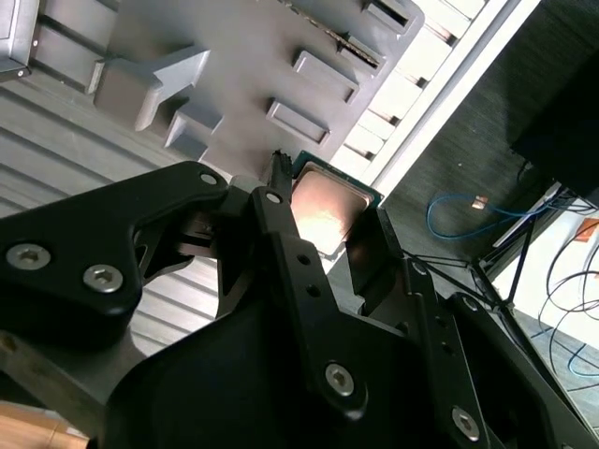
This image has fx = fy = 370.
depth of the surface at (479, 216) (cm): 137
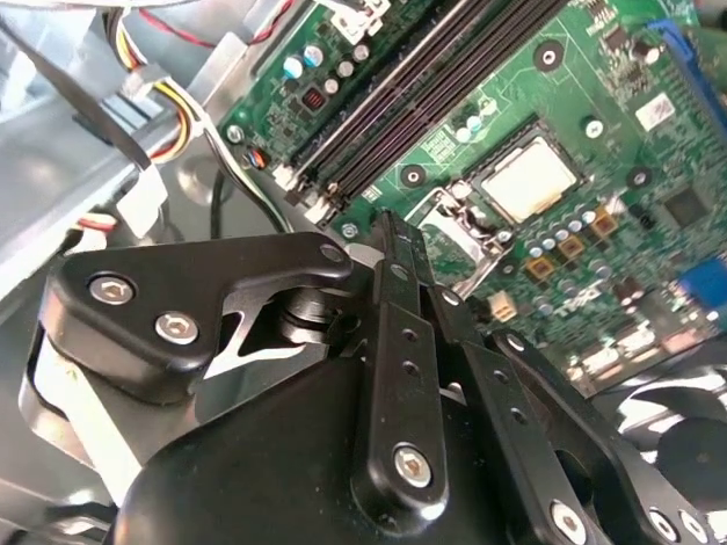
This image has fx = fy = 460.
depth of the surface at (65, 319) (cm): 7
